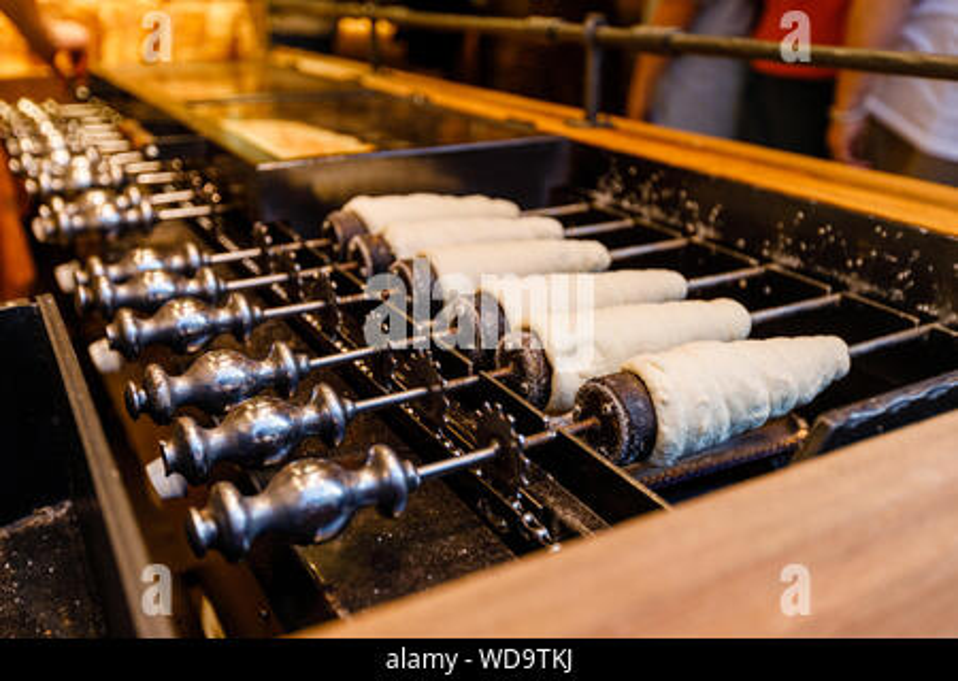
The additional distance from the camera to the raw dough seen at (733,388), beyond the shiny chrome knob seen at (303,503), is 12.0 centimetres.
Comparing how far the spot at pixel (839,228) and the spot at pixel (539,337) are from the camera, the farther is the spot at pixel (839,228).
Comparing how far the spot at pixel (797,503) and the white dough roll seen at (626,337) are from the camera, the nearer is the spot at pixel (797,503).
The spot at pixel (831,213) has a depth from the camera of 77.2 centimetres.
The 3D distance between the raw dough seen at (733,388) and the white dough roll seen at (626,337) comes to 7.3 centimetres.
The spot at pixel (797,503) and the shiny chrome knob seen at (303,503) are 20.3 centimetres apart.
